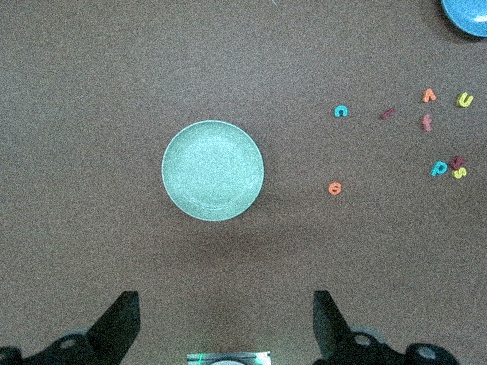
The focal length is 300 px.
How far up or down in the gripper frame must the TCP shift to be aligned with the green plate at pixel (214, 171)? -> Up by 53 millimetres.
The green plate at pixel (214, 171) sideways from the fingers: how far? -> Left by 54 millimetres.
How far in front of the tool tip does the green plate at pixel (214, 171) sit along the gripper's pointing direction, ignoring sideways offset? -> Roughly 431 millimetres.
